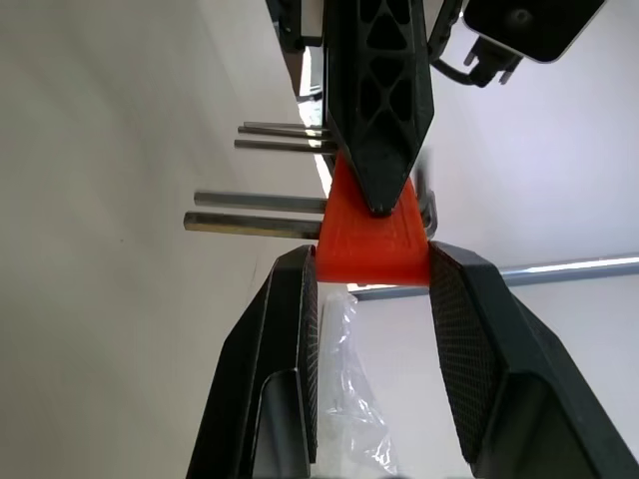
Q1. What distance is there between the surface at x=225, y=385 and the surface at x=312, y=323? (in centimetres)
A1. 2.5 cm

Q2. What distance is there between the surface at x=126, y=121 and the surface at x=363, y=69? (in centimetres)
A2. 16.4 cm

Q3. What distance is there between the surface at x=453, y=391 and the surface at x=299, y=208? (in centimetres)
A3. 6.1 cm

Q4. Which is nearer to the camera, would you say: the surface at x=312, y=323 or the surface at x=225, y=385?
A4. the surface at x=225, y=385

Q5. Which is further off, the surface at x=126, y=121 or the surface at x=468, y=416?
A5. the surface at x=126, y=121

